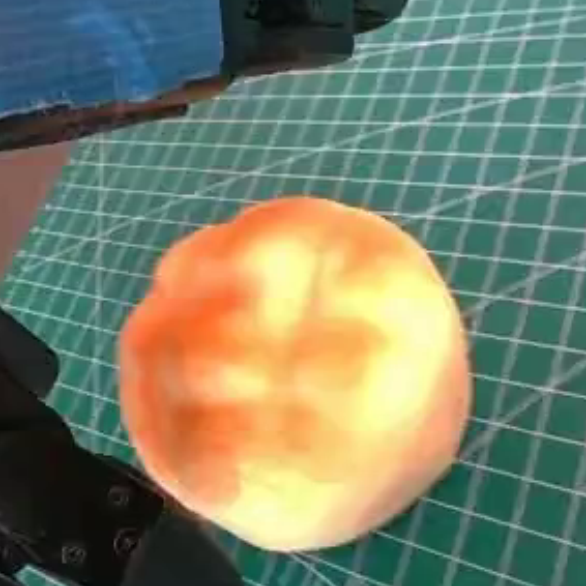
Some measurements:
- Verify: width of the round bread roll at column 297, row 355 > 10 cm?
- No.
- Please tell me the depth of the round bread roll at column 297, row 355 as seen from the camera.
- 0.154 m.
